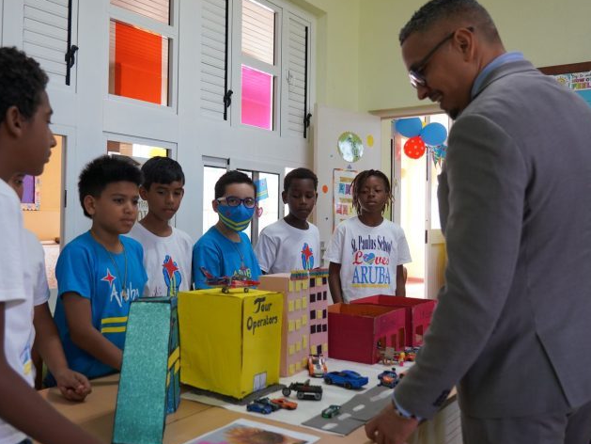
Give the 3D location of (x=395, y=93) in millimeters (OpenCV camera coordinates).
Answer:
(925, -1198, 5305)

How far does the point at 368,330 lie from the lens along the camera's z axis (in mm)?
1930

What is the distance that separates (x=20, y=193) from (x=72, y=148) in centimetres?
87

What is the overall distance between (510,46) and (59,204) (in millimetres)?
3709

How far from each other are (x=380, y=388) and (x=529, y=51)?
3.90m

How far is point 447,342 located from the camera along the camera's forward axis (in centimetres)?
108

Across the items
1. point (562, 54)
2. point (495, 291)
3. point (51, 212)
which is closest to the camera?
point (495, 291)

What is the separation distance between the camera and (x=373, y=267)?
338 cm

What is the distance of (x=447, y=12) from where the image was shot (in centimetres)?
126

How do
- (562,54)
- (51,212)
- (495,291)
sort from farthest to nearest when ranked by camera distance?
(562,54)
(51,212)
(495,291)

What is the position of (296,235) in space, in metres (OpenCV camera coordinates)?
(0.00, 0.08, 3.36)

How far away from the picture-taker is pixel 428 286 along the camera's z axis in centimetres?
615

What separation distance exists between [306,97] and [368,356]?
3.52m

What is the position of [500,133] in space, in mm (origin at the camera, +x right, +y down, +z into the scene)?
(372, -162, 1047)

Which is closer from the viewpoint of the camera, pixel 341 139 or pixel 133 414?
pixel 133 414

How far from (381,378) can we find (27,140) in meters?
1.22

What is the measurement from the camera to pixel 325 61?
202 inches

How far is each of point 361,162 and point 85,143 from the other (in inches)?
110

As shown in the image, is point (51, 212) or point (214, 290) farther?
point (51, 212)

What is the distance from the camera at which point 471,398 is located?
113 cm

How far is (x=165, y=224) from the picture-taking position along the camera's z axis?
267 centimetres

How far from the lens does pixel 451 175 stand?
1.11 meters

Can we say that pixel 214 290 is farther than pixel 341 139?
No
